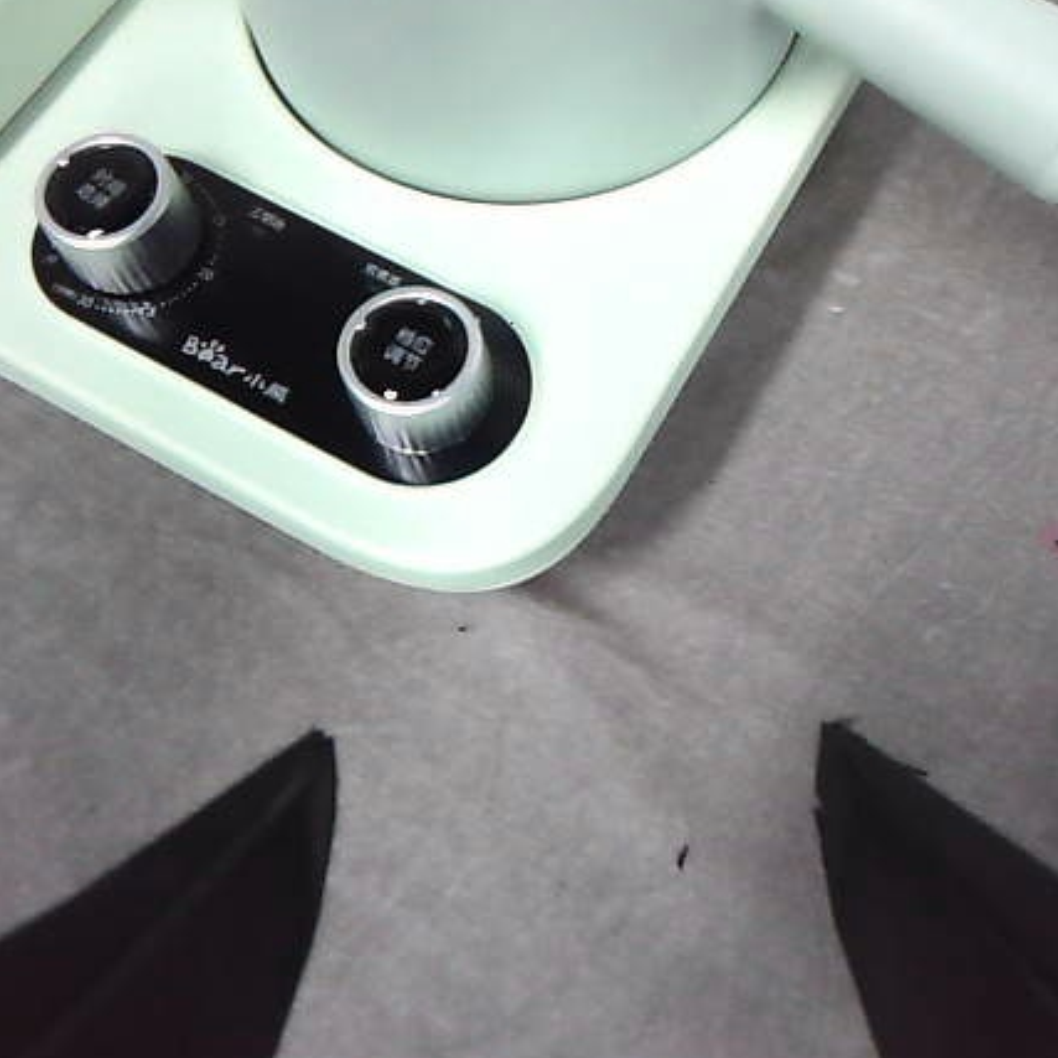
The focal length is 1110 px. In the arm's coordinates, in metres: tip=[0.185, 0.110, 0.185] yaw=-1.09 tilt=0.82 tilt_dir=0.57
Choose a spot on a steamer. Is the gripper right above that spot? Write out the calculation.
Steamer: pixel (501, 53)
Spot straight below the gripper: (629, 910)
Offset right in the picture ≈ -0.020 m
Offset up in the picture ≈ 0.158 m
Picture right, in the arm's axes = (cos(yaw), sin(yaw)) = (cos(-1.09), sin(-1.09)) = (0.462, -0.887)
Picture up, in the arm's axes = (-sin(yaw), cos(yaw)) = (0.887, 0.462)
Move = offset right * picture right + offset up * picture up = -0.020 * (0.462, -0.887) + 0.158 * (0.887, 0.462) = (0.131, 0.091) m
Goal = tip + move = (0.185, 0.110) + (0.131, 0.091) = (0.316, 0.201) m
Length of the move = sqrt(0.131^2 + 0.091^2) = 0.160 m
Lined up (within 0.02 m)? 0.160 >= 0.02, so no
